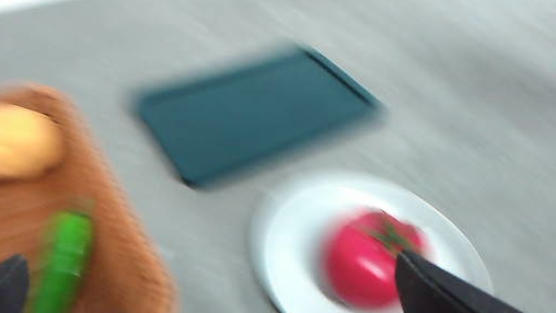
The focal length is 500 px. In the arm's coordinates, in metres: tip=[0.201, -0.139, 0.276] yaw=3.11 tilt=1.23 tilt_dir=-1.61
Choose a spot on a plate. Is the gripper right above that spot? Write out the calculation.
Plate: pixel (293, 246)
Spot straight below the gripper: below the picture
Error right in the picture ≈ 0.075 m
Error up in the picture ≈ 0.203 m
Picture right, in the arm's axes = (cos(yaw), sin(yaw)) = (cos(3.11), sin(3.11)) = (-1.000, 0.032)
Picture up, in the arm's axes = (-sin(yaw), cos(yaw)) = (-0.032, -1.000)
Move = error right · picture right + error up · picture up = 0.075 · (-1.000, 0.032) + 0.203 · (-0.032, -1.000) = (-0.081, -0.201) m
Goal = tip + move = (0.201, -0.139) + (-0.081, -0.201) = (0.120, -0.340) m
Distance to move = √((-0.081)² + (-0.201)²) = 0.217 m
Lined up (within 0.02 m)? 0.217 ≥ 0.02, so no
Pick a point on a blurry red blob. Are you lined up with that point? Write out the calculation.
Blurry red blob: pixel (365, 259)
Spot straight below the gripper: below the picture
Error right in the picture ≈ 0.112 m
Error up in the picture ≈ 0.149 m
Picture right, in the arm's axes = (cos(yaw), sin(yaw)) = (cos(3.11), sin(3.11)) = (-1.000, 0.032)
Picture up, in the arm's axes = (-sin(yaw), cos(yaw)) = (-0.032, -1.000)
Move = error right · picture right + error up · picture up = 0.112 · (-1.000, 0.032) + 0.149 · (-0.032, -1.000) = (-0.117, -0.145) m
Goal = tip + move = (0.201, -0.139) + (-0.117, -0.145) = (0.084, -0.284) m
Distance to move = √((-0.117)² + (-0.145)²) = 0.186 m
Lined up (within 0.02 m)? 0.186 ≥ 0.02, so no
